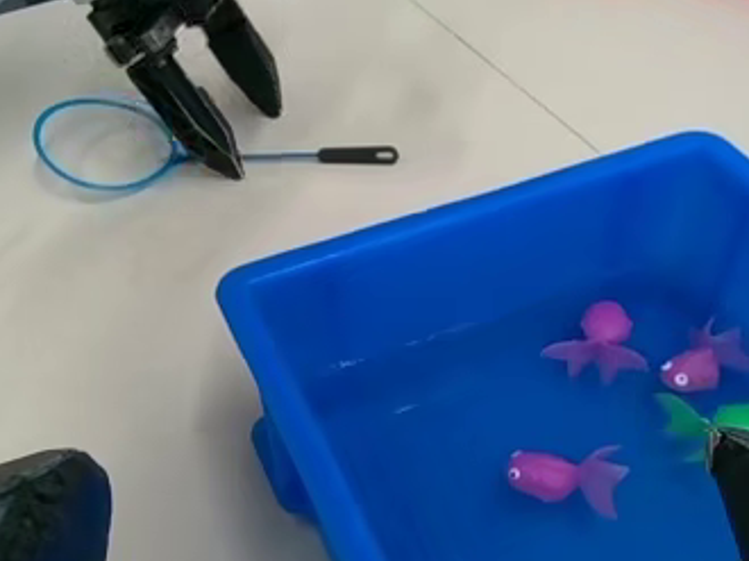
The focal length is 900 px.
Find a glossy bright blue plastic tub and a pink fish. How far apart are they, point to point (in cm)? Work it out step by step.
Glossy bright blue plastic tub: pixel (371, 359), depth: about 32.3 cm
Pink fish: pixel (543, 475), depth: about 29.7 cm
Difference across the image: about 6.9 cm
Depth difference = 32.3 - 29.7 = 2.6 cm
Total distance = sqrt(difference across the image^2 + depth difference^2) = sqrt(6.9^2 + 2.6^2) = 7.4 cm
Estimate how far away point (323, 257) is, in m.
0.285
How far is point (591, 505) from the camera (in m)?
0.299
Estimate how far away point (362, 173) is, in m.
0.449
